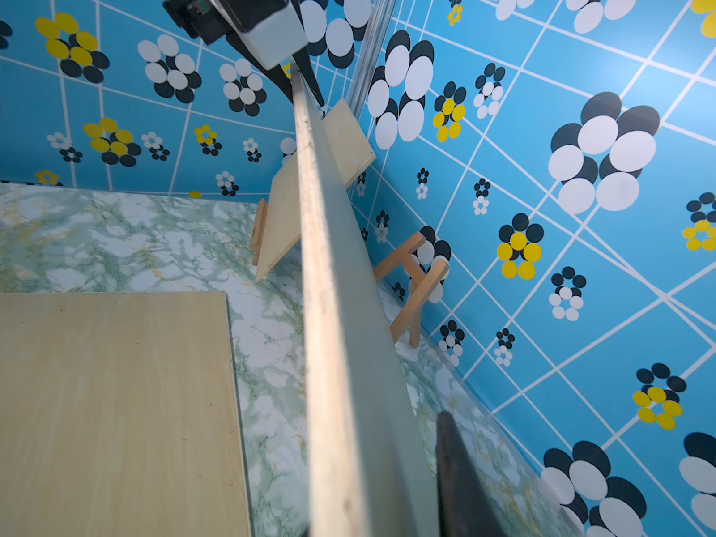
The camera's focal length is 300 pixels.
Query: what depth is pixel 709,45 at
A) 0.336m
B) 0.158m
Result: A
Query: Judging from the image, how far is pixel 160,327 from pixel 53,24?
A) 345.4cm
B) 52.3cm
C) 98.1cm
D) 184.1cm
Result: B
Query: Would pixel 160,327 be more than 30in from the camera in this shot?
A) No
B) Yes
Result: A
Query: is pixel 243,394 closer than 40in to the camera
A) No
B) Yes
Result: B
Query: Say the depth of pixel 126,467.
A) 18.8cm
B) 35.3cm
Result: B
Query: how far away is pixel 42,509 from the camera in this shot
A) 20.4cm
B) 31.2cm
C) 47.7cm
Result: B
